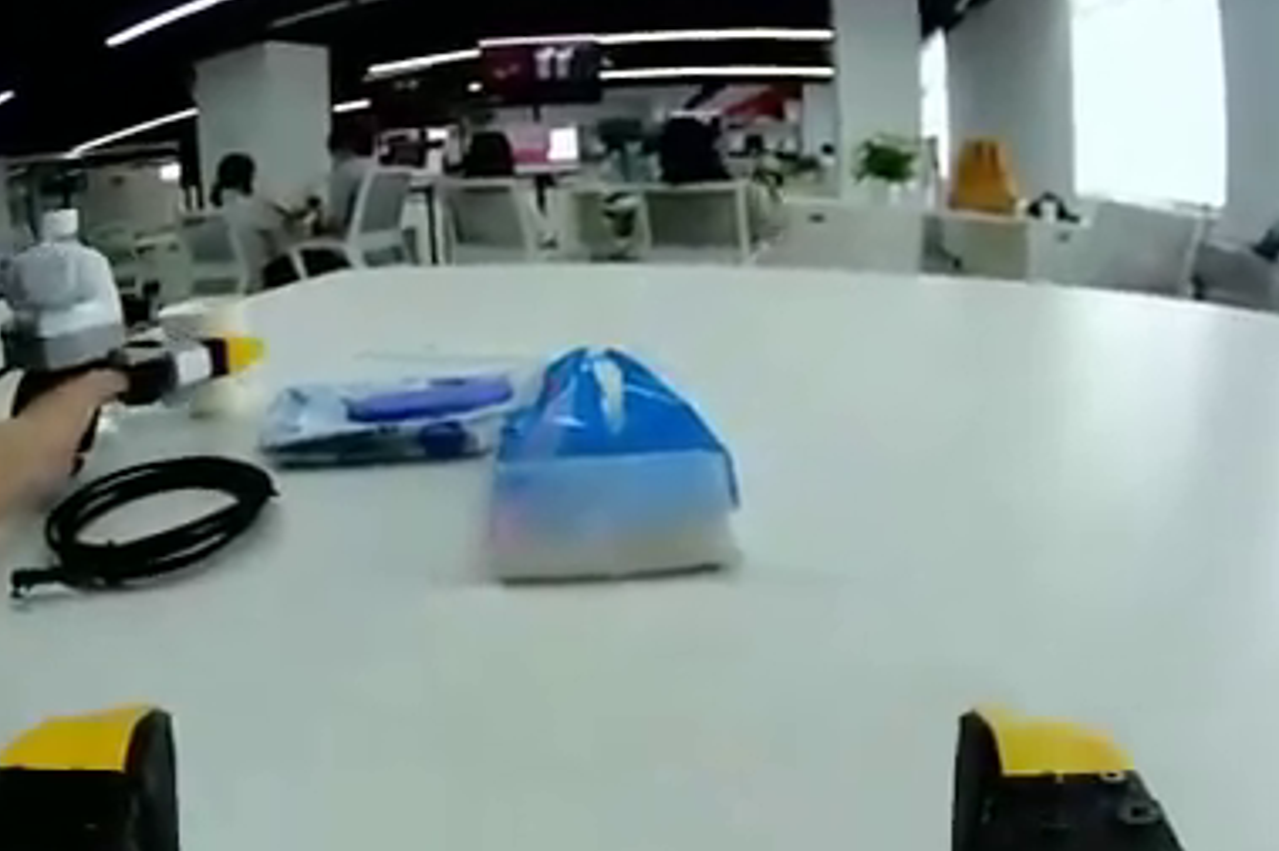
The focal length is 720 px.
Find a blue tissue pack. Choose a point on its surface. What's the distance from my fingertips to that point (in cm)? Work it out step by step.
Where the fingertips would meet: at (603, 695), depth ≈ 12.8 cm
Blue tissue pack: at (615, 484), depth ≈ 28.8 cm
Ahead = object depth − fingertip depth = 28.8 − 12.8 = 16.0 cm
Right of the fingertips ≈ 1.8 cm
Down from the fingertips ≈ -2.3 cm
Total distance = √(ahead² + right² + down²) = √(16.0² + 1.8² + (-2.3)²) = 16.3 cm
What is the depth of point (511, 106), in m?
3.42
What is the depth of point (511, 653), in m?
0.25
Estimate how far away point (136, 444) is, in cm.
48.0
